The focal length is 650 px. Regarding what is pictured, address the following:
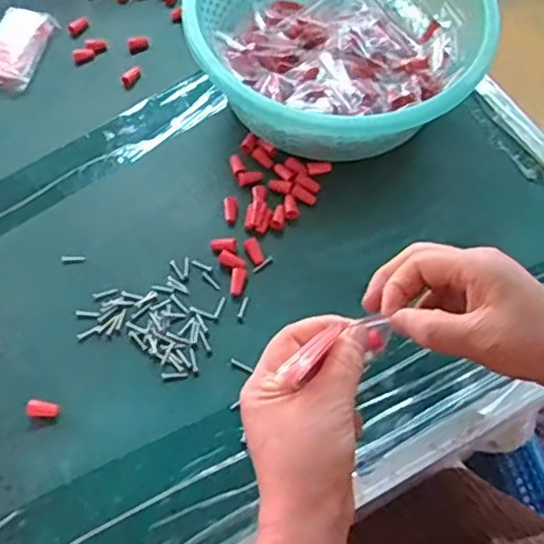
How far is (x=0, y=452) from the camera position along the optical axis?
1.645 ft

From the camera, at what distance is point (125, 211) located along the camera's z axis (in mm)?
603

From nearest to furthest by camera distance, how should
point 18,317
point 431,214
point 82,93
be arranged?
point 18,317 → point 431,214 → point 82,93

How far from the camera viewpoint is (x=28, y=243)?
0.584 metres

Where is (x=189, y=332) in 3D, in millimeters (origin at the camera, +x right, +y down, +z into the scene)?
(-69, 49, 543)

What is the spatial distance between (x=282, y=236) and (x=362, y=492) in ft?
0.736

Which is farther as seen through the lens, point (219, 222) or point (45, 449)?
point (219, 222)

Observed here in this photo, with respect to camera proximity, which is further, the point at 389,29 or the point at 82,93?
the point at 82,93

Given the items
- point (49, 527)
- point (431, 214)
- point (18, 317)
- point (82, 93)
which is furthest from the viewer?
point (82, 93)

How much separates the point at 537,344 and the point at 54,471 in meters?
0.354

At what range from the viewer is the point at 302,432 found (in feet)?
1.145

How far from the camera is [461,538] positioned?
0.532 metres

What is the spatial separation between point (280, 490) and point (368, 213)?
319 millimetres

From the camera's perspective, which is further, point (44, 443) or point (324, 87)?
point (324, 87)

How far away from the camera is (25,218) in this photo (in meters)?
0.601

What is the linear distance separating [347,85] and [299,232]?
0.453 feet

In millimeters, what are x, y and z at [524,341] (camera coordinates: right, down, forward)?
(141, 38, 368)

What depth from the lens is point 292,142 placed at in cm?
57.8

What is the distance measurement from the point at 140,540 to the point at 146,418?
0.287 feet

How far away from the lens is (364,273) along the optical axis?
58.2 cm

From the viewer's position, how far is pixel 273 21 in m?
0.649

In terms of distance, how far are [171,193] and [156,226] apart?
0.038 metres

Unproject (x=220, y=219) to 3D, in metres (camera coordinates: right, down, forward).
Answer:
(-0.048, -0.049, 0.592)
